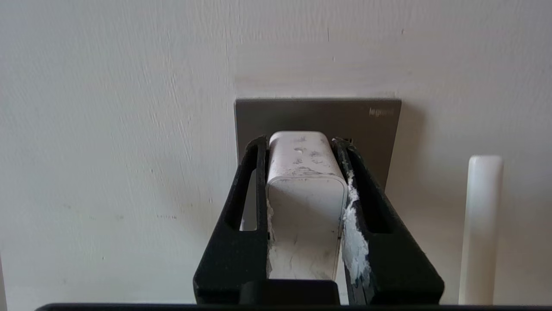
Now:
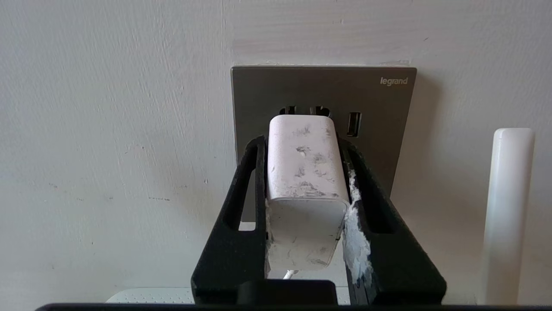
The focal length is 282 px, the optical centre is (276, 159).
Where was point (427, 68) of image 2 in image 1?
[412, 97]
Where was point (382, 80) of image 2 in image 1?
[370, 111]
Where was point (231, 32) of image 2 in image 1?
[234, 68]
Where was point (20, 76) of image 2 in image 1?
[39, 108]
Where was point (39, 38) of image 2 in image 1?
[58, 75]
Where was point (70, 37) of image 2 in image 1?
[87, 74]
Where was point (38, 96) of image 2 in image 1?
[56, 126]
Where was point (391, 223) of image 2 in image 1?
on the gripper
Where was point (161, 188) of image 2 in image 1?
[169, 207]
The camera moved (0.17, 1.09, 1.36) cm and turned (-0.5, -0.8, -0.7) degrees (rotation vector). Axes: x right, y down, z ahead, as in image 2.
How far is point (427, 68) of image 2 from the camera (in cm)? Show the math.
In image 1: (412, 97)
Lens distortion: small
With the camera's turn undone = (412, 97) rotated by (0.5, 0.8, 0.7) degrees = (418, 96)
Disparity in y = 96 - 68 = 28 px
Pixels from centre = 96 - 159 = -63 px
Depth = (focal length × move down - pixels from centre × move ahead) / disparity = (282 × 1.09 - (-63) × 1.36) / 28 = (307.38 - (-85.68)) / 28 = 393.06 / 28 = 14.0 cm
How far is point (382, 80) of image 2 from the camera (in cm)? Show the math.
In image 1: (370, 111)
Lens distortion: small
With the camera's turn undone = (370, 111) rotated by (0.5, 0.8, 0.7) degrees = (375, 109)
Disparity in y = 109 - 80 = 29 px
Pixels from centre = 109 - 159 = -50 px
Depth = (focal length × move down - pixels from centre × move ahead) / disparity = (282 × 1.09 - (-50) × 1.36) / 29 = (307.38 - (-68)) / 29 = 375.38 / 29 = 12.9 cm
